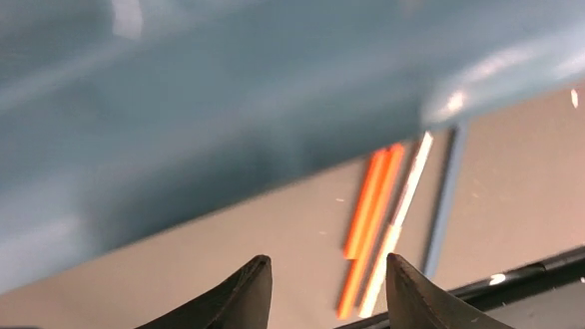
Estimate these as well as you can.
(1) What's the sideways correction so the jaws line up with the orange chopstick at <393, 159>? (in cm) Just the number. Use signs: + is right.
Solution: +3.1
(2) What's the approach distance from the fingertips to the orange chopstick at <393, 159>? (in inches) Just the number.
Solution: 2.3
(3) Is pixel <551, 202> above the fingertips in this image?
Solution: yes
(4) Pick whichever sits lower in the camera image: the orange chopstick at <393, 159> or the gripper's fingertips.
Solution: the gripper's fingertips
